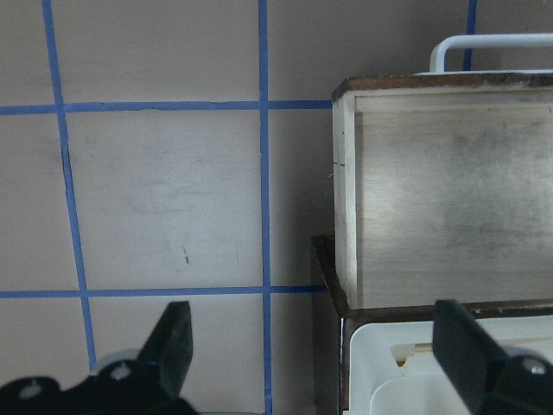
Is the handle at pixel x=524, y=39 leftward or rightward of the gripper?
For the handle at pixel x=524, y=39, it's right.
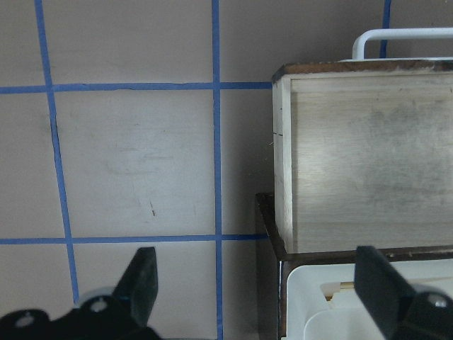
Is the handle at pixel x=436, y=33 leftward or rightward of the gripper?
For the handle at pixel x=436, y=33, it's right.
